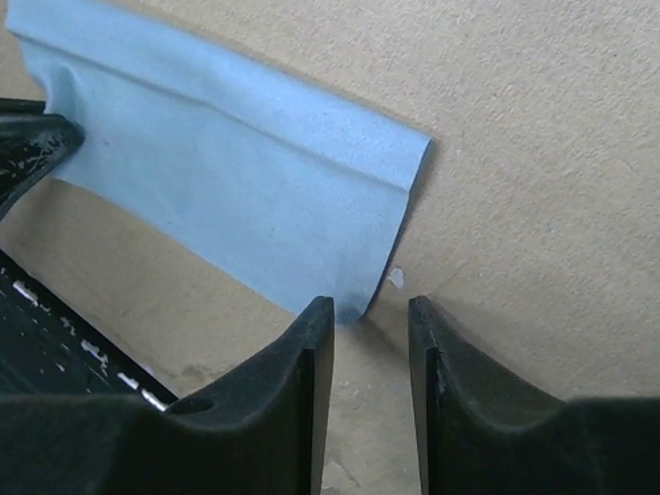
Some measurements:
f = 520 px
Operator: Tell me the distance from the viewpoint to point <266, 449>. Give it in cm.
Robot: 6.0 cm
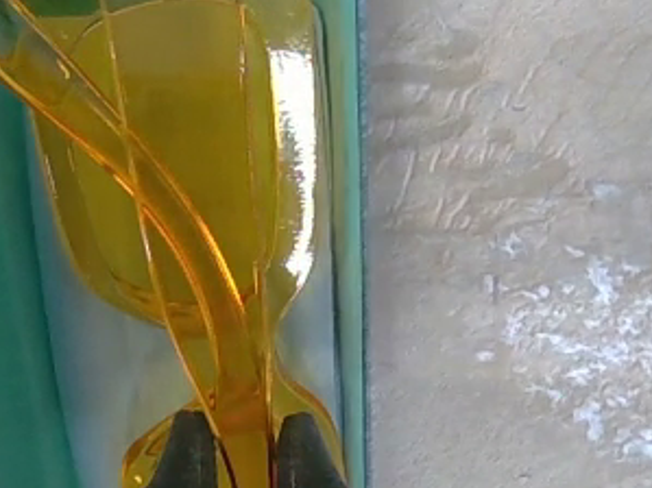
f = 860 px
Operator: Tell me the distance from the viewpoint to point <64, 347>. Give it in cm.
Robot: 16.1 cm
